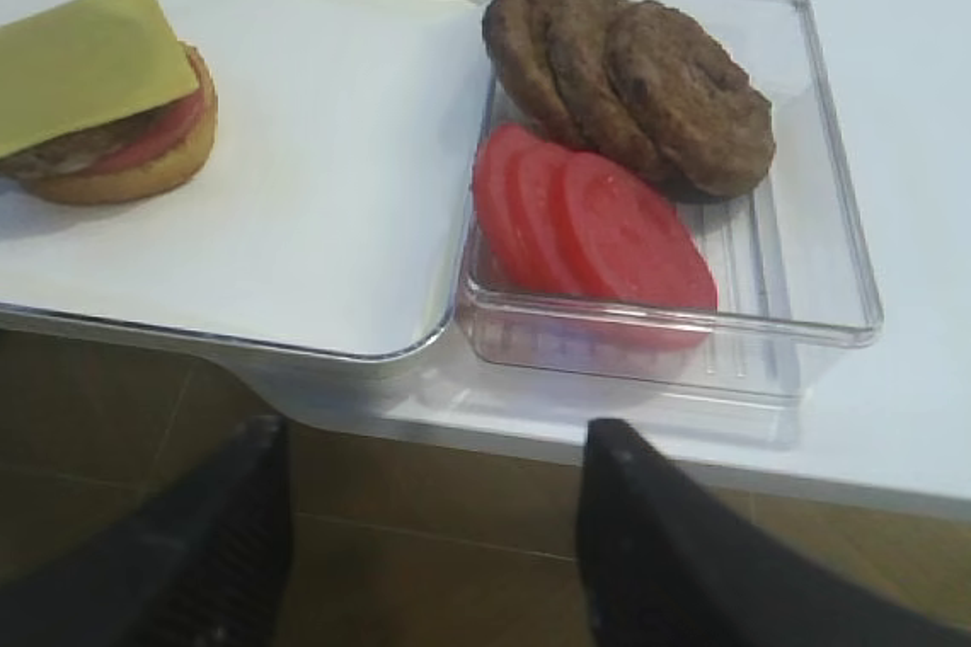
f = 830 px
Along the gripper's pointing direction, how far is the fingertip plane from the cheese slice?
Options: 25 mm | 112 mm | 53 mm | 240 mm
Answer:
240 mm
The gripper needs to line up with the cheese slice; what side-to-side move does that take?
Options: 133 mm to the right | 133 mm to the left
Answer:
133 mm to the left
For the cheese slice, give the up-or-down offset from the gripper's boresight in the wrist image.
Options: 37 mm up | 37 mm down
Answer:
37 mm up
